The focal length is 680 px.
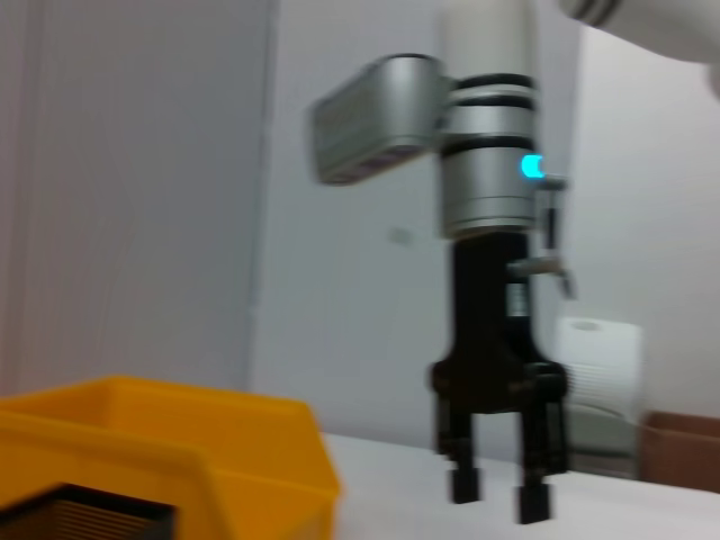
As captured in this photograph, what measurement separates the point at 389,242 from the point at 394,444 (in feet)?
0.833

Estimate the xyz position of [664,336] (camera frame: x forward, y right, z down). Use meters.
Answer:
(2.501, 1.126, 0.230)

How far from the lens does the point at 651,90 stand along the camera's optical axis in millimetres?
2490

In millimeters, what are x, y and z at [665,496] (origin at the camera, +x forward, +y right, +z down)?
(713, 322, 230)

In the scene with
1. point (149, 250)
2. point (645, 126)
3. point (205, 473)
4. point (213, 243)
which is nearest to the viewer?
point (205, 473)

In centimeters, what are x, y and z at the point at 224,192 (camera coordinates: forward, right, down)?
(84.2, -15.7, -9.9)

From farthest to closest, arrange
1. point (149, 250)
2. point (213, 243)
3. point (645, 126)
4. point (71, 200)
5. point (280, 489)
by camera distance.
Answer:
point (645, 126)
point (213, 243)
point (149, 250)
point (71, 200)
point (280, 489)

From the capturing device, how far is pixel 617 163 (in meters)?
2.525

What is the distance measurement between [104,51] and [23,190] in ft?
0.535

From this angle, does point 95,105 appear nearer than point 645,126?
Yes

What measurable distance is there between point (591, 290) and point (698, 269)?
0.365 m

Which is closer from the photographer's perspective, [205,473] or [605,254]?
[205,473]

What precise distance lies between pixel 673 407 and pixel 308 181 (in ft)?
6.842

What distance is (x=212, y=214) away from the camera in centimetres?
81.7

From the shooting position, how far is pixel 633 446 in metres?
2.338

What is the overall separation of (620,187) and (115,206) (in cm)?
223.7

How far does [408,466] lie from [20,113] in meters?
0.518

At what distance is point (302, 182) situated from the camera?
0.916 metres

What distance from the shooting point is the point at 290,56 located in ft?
3.028

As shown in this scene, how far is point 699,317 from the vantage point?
2.468 m

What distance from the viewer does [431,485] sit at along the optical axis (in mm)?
708

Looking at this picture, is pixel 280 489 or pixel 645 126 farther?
pixel 645 126

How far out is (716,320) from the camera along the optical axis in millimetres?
2452
